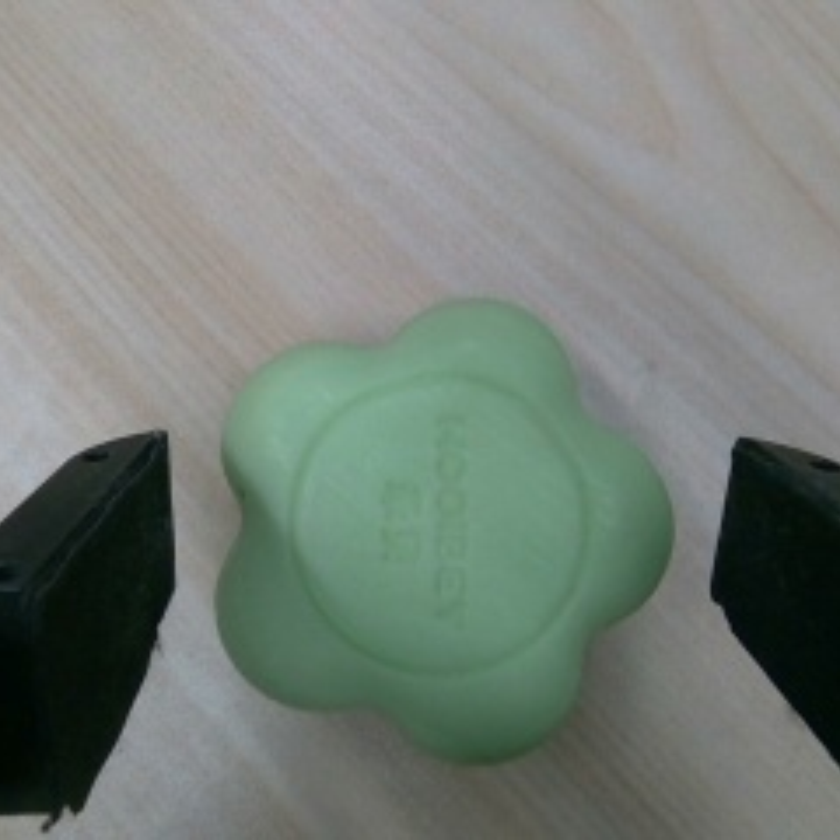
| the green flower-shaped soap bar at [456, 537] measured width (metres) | 0.06 |
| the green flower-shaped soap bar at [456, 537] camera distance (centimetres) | 10 |
